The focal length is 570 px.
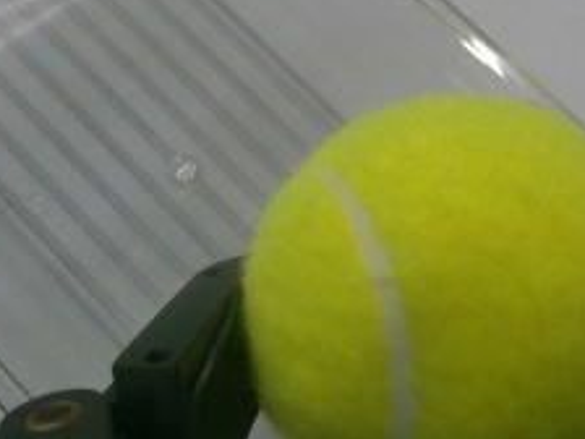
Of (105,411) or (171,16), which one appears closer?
(105,411)

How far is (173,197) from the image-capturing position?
0.18 metres

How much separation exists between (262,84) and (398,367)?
0.14 meters

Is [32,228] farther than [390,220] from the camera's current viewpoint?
Yes

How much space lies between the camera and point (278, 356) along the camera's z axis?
2.97 inches

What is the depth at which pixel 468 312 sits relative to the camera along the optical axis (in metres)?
0.06

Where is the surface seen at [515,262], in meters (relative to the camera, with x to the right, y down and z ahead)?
(0.026, 0.005, 0.062)

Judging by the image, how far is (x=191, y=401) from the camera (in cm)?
7.0

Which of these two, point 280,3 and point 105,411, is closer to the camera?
point 105,411

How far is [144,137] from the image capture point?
0.599ft

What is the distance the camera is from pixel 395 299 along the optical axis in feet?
0.21

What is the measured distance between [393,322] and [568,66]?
15.8 centimetres

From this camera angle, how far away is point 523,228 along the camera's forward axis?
6.3cm

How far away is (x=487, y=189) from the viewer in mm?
65

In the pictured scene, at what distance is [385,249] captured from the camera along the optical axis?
6.5 cm

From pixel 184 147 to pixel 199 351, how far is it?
0.12m

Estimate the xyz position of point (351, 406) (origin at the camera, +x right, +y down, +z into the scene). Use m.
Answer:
(0.007, 0.023, 0.068)

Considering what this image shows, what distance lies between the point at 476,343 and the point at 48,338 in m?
0.14

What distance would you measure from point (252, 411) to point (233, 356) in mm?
12

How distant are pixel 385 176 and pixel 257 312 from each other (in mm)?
26

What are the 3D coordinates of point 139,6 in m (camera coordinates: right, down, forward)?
(-0.047, -0.067, 0.196)
